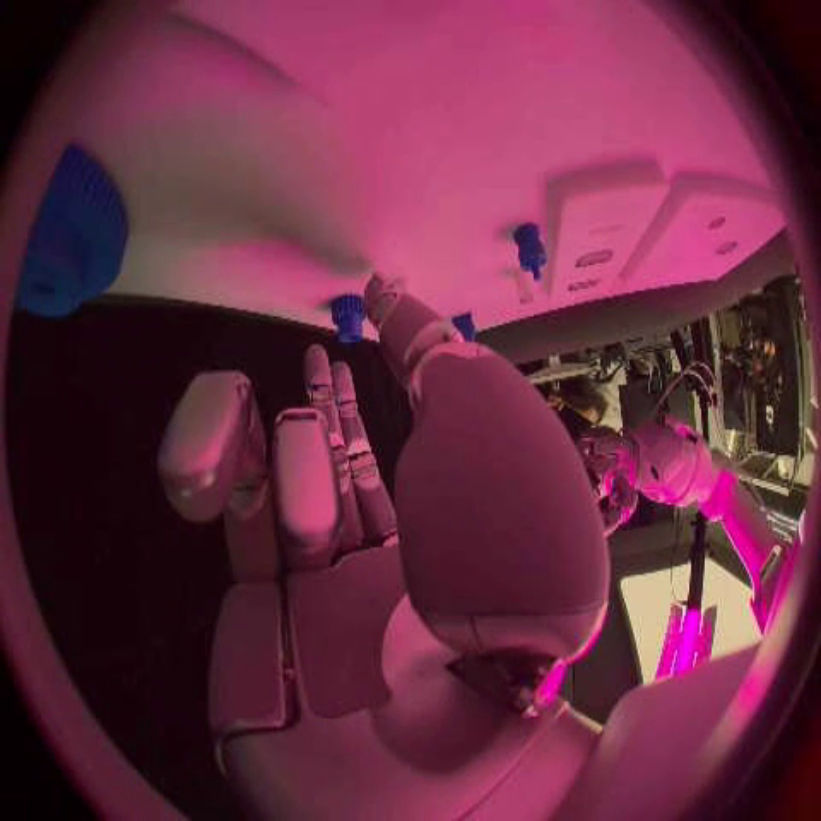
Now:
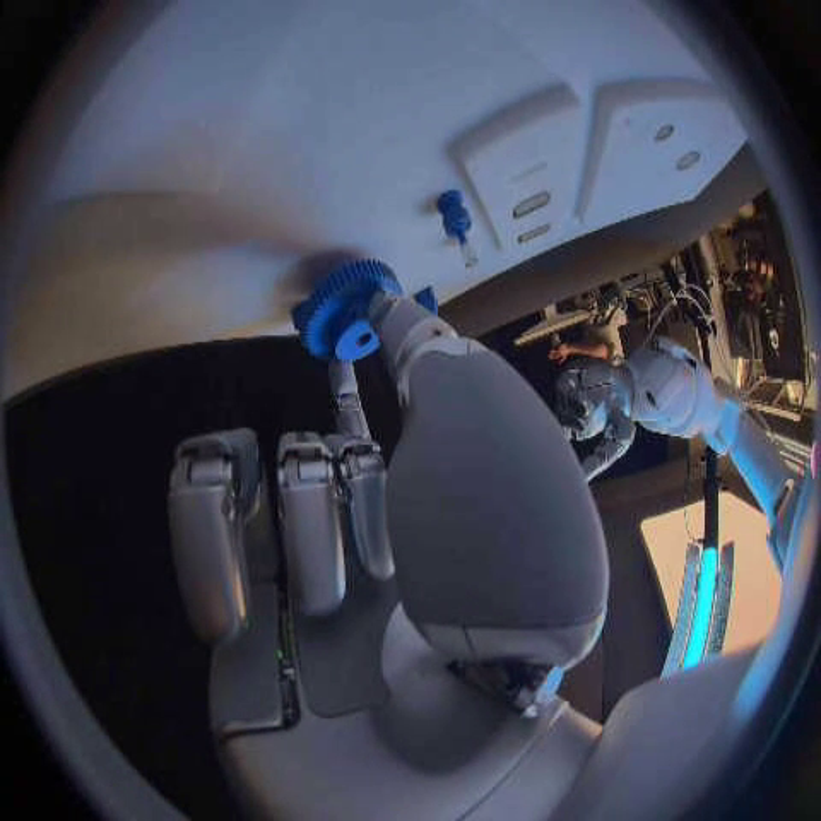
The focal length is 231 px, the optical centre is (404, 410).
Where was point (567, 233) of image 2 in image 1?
[608, 290]
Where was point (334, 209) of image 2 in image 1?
[428, 201]
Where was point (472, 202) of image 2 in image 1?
[550, 242]
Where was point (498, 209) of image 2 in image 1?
[567, 255]
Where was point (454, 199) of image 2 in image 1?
[532, 233]
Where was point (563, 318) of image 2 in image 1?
[566, 369]
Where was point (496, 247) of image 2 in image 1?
[548, 289]
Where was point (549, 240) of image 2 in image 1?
[591, 293]
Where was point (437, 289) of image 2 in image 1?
[476, 316]
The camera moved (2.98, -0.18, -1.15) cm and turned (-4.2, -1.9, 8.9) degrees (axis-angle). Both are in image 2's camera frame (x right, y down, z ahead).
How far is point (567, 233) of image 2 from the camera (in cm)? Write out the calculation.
In image 1: (608, 290)
Lens distortion: too large to triangulate
Estimated depth ≈ 14.6 cm
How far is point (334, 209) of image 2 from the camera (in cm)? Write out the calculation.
In image 1: (428, 201)
Lens distortion: too large to triangulate
Estimated depth ≈ 7.9 cm
